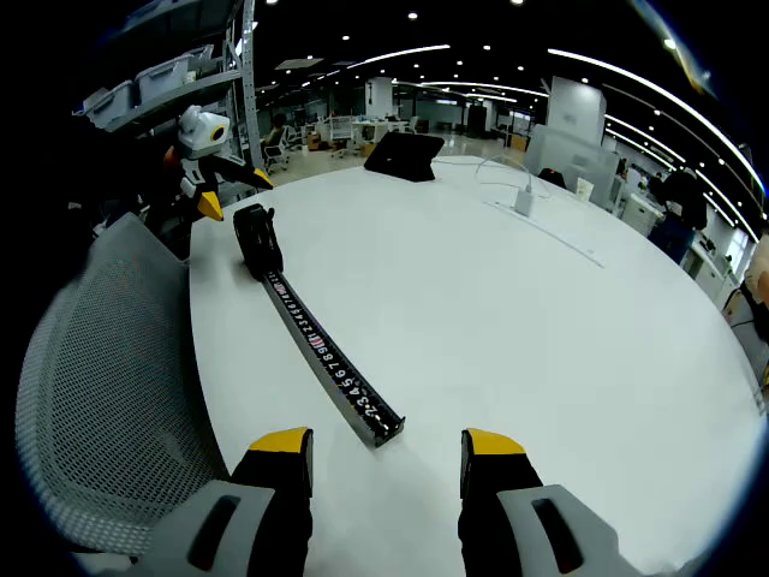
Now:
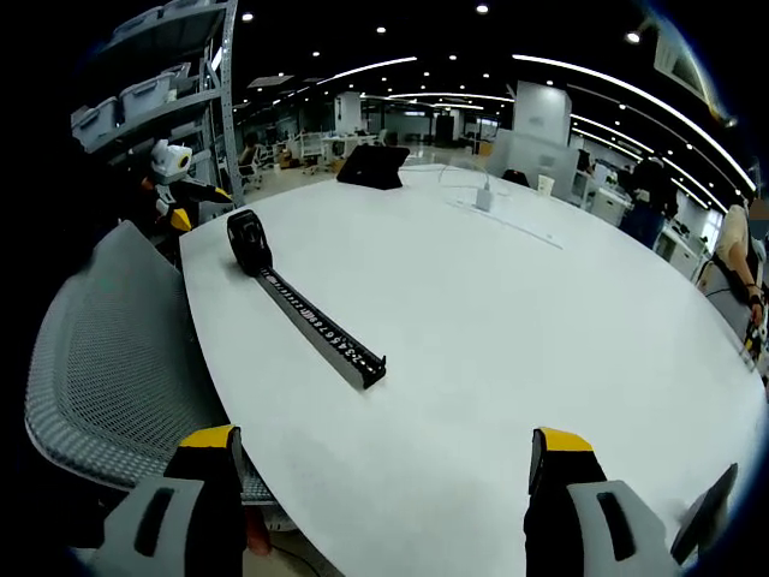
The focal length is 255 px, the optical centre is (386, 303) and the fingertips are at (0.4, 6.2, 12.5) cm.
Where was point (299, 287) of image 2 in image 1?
[308, 303]
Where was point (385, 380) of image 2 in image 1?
[399, 436]
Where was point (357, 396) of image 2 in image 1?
[366, 452]
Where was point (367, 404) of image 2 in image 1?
[376, 464]
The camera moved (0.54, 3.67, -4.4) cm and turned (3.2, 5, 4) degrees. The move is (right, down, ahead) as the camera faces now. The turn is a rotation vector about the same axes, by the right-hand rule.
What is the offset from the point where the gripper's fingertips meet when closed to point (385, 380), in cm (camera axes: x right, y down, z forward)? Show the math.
Same point in image 1: (399, 436)
Lens distortion: too large to triangulate
Depth ≈ 20.1 cm
Right of the camera = (x - centre x) * depth / focal length = (385 - 386) * 20.1 / 255 = -0.1 cm
Down from the camera = (y - centre y) * depth / focal length = (380 - 303) * 20.1 / 255 = 6.1 cm
Offset = (right, down, depth) - fingertips = (-0.1, 6.1, 20.1) - (0.4, 6.2, 12.5) = (-0.5, -0.1, 7.6) cm
Between the fingers? no
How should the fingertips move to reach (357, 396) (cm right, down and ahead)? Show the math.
Same point in image 1: (366, 452)
Lens distortion: too large to triangulate
Depth ≈ 19.0 cm
Right of the camera ≈ -2.3 cm
Down from the camera ≈ 7.2 cm
Offset = (right, down, depth) - fingertips = (-2.3, 7.2, 19.0) - (0.4, 6.2, 12.5) = (-2.7, 1.0, 6.5) cm
Between the fingers? no
